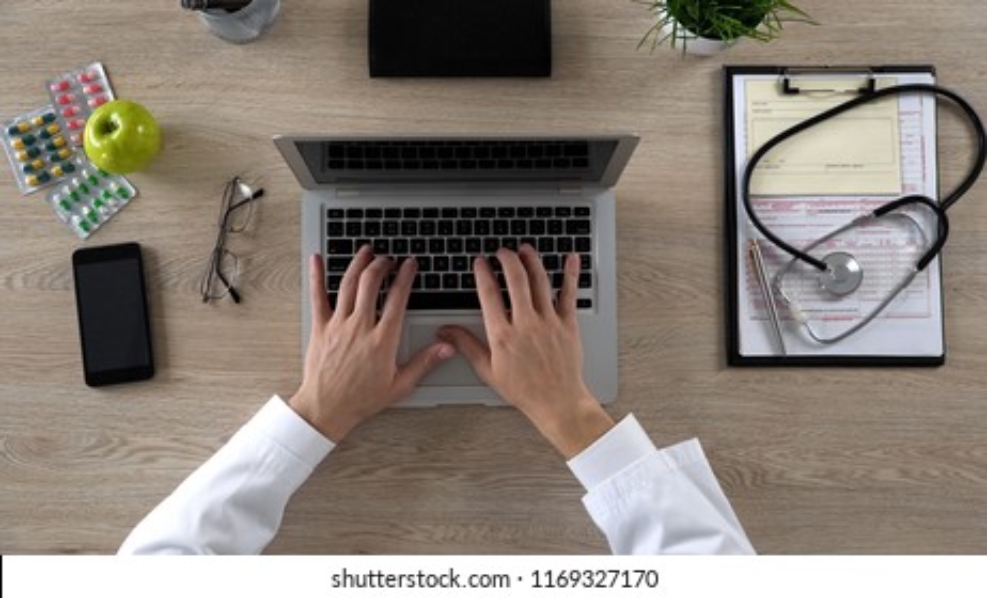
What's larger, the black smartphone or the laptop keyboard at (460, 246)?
the laptop keyboard
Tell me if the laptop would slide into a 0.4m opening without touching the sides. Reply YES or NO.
YES
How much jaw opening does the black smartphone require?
0.07m
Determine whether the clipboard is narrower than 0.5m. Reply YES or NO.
YES
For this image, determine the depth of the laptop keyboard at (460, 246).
1.39m
